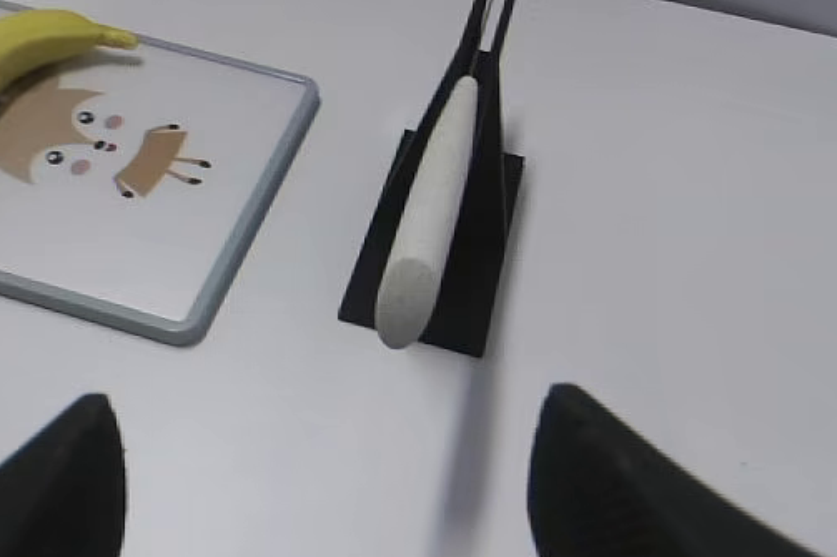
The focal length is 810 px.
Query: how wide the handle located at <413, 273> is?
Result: about 18 millimeters
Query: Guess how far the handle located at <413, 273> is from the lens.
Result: about 265 millimeters
